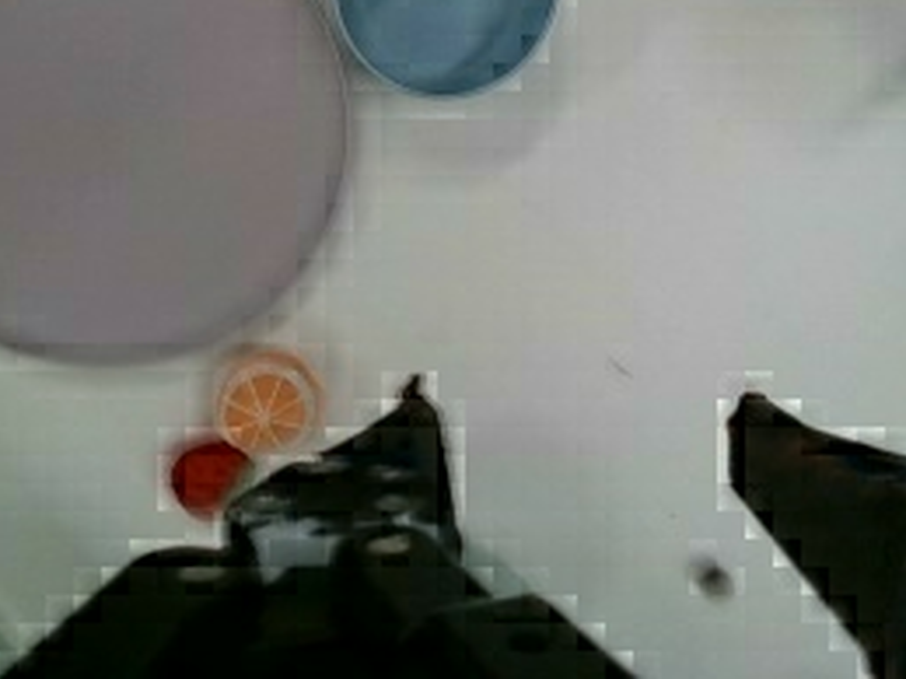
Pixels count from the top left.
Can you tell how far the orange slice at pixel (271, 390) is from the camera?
0.515 m

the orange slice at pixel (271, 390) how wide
0.047 m

